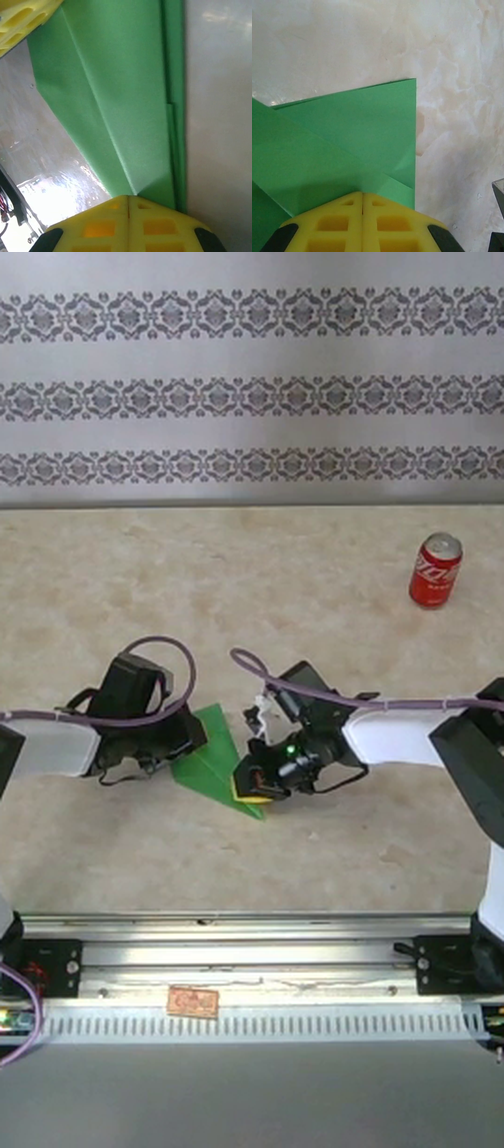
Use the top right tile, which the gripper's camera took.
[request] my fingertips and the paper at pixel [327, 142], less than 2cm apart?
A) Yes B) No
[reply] B
